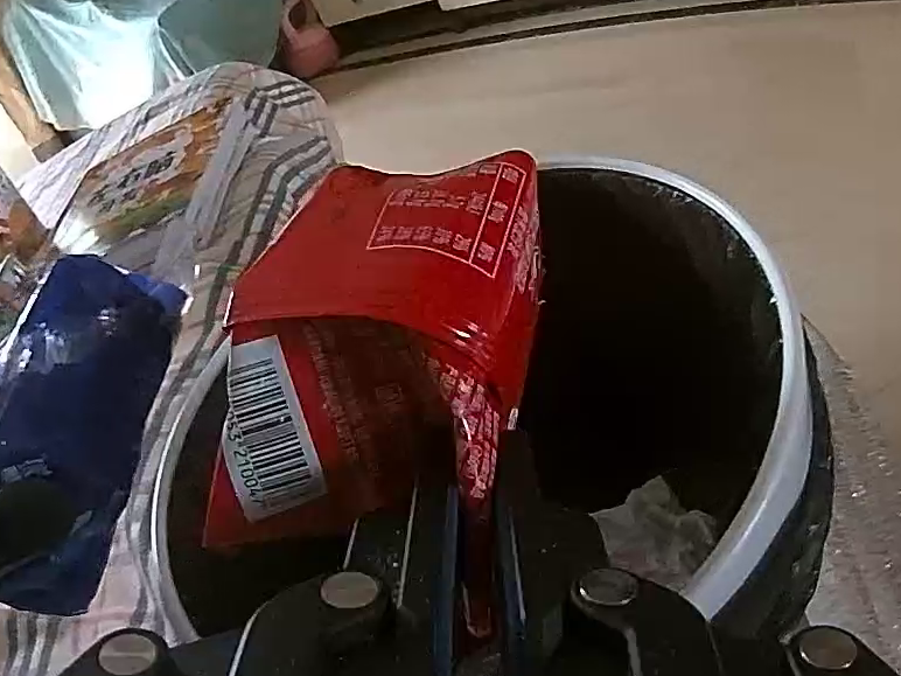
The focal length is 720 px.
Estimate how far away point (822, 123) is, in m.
1.016
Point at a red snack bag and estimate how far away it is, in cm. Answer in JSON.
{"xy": [393, 306], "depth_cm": 10.6}
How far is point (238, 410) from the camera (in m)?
0.112
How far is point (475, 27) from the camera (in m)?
1.843
